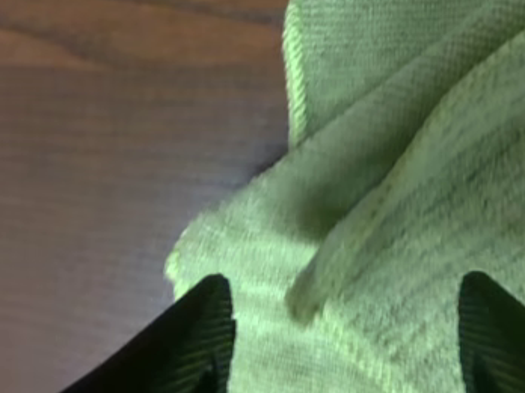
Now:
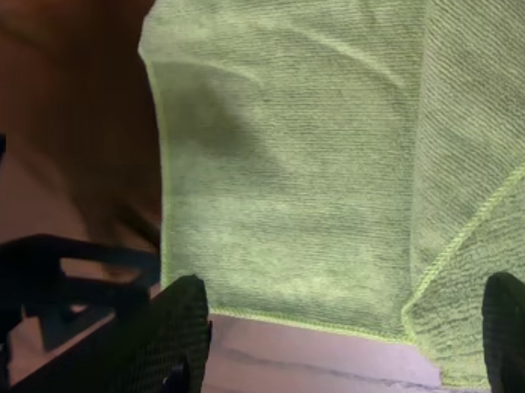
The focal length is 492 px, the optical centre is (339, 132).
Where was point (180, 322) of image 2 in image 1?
on the gripper
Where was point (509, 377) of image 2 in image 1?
on the gripper
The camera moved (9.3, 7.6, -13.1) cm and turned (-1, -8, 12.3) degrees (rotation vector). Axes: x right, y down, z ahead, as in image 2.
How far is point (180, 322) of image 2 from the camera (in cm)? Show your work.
Same point in image 1: it moves with the camera, so can't triangulate
Estimated depth ≈ 7.9 cm
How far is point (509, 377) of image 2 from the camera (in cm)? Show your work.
Same point in image 1: it moves with the camera, so can't triangulate
Estimated depth ≈ 8.2 cm
